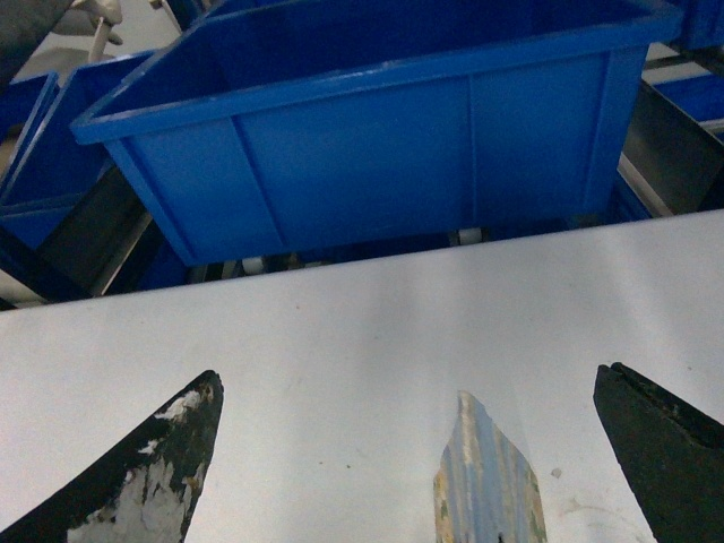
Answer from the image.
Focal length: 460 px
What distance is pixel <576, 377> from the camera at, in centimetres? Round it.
29 centimetres
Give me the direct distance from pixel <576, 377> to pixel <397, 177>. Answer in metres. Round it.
0.22 metres
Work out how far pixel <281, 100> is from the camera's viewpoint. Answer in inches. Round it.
14 inches
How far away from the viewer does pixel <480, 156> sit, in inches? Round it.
15 inches
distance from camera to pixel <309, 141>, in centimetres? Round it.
38 centimetres
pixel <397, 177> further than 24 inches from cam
No
